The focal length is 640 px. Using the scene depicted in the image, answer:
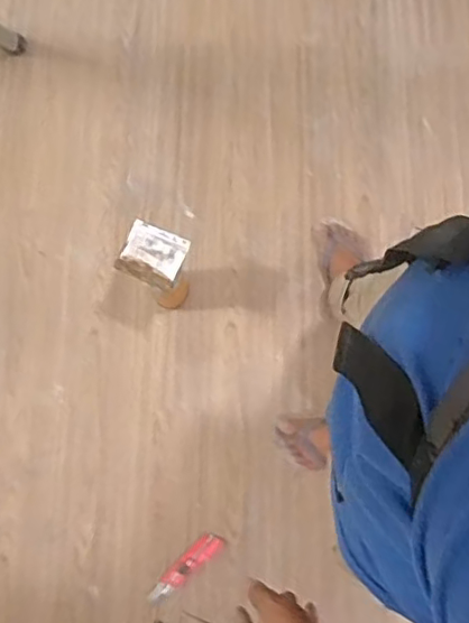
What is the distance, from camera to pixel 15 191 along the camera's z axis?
4.569 feet

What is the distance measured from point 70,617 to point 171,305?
61.9 centimetres

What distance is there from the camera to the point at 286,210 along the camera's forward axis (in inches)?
54.76

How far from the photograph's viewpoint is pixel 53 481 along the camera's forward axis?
1.303m

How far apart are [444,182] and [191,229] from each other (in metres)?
0.577

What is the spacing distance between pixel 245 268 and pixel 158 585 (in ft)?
2.096

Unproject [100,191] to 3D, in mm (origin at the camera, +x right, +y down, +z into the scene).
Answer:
(-297, -271, 1389)

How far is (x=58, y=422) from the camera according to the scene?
52.12 inches

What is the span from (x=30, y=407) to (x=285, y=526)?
1.845 feet

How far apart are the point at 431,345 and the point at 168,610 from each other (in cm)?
105.9

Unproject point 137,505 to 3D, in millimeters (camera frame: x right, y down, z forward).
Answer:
(-190, 374, 1291)

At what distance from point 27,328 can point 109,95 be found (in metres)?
0.559

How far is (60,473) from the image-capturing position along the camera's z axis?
1.307 m

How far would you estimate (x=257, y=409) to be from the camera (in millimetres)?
1337

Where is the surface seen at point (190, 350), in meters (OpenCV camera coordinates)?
(-0.094, 0.075, 1.355)

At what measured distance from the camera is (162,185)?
139.4cm

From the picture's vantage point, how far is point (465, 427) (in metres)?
0.272

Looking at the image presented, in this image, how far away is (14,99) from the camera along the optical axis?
1426mm
